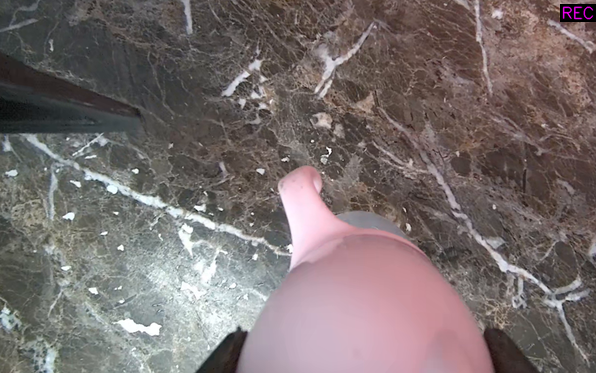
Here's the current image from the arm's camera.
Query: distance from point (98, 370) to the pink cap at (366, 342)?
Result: 274 millimeters.
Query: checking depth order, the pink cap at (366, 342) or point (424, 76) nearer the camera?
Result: The pink cap at (366, 342).
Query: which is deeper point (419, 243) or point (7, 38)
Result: Point (7, 38).
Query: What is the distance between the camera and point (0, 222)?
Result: 293 millimeters.
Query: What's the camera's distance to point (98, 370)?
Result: 277 millimeters.
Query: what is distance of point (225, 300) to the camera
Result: 262 millimeters.
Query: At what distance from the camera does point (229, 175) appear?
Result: 265 millimeters.
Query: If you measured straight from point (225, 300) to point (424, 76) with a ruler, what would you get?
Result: 217 millimeters.
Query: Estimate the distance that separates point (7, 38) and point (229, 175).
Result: 203 millimeters.
